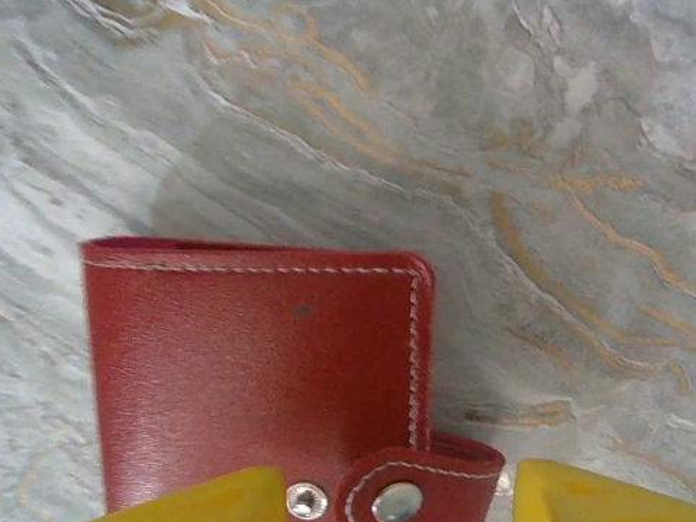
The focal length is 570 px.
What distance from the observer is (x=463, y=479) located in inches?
4.23

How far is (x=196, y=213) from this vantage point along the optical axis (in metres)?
0.132

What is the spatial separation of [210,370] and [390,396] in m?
0.036

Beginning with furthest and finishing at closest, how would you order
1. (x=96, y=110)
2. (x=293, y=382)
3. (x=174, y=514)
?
(x=96, y=110) > (x=293, y=382) > (x=174, y=514)

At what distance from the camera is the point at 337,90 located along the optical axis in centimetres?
12.1

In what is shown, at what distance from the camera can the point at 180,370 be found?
11.5cm

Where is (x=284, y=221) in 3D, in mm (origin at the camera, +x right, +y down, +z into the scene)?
(-14, -9, 128)

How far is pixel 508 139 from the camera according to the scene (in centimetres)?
11.6

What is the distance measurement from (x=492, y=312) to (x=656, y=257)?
0.119ft

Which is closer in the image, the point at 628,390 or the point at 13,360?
the point at 628,390

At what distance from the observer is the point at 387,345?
0.353ft

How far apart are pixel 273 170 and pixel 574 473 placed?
0.279ft

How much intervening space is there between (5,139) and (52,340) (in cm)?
4.8

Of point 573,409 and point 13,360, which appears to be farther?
point 13,360

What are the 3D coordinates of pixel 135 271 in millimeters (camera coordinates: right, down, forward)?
(-41, 2, 113)

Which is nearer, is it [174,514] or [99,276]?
[174,514]

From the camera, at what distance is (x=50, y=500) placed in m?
0.154

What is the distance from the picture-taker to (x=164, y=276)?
0.367 ft

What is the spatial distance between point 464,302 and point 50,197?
0.325 feet

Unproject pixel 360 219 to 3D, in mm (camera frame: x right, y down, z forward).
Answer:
(3, -9, 125)

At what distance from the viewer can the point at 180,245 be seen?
0.394 ft

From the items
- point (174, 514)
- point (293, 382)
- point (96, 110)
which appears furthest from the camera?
point (96, 110)

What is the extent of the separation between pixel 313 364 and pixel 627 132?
7.8 cm
